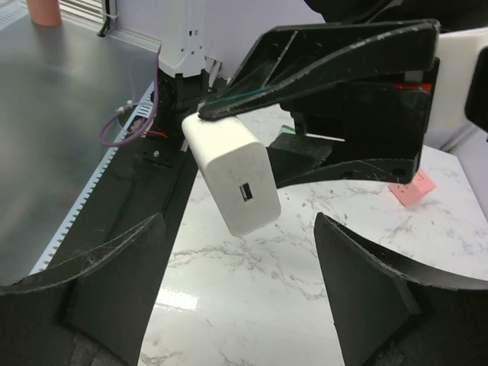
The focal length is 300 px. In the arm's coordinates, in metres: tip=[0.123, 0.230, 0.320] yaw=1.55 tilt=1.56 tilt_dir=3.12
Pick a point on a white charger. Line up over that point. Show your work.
White charger: at (232, 160)
Spot straight below the gripper: (230, 240)
Gap right in the picture ~ -0.011 m
Gap up in the picture ~ 0.016 m
Picture right, in the arm's axes = (cos(yaw), sin(yaw)) = (cos(1.55), sin(1.55)) = (0.021, 1.000)
Picture up, in the arm's axes = (-sin(yaw), cos(yaw)) = (-1.000, 0.021)
Move = gap right * picture right + gap up * picture up = -0.011 * (0.021, 1.000) + 0.016 * (-1.000, 0.021) = (-0.016, -0.011) m
Target = tip + move = (0.123, 0.230) + (-0.016, -0.011) = (0.107, 0.219) m
Length of the move = sqrt((-0.016)**2 + (-0.011)**2) = 0.019 m
Lined up before the move (within 0.02 m)? 0.019 < 0.02, so yes
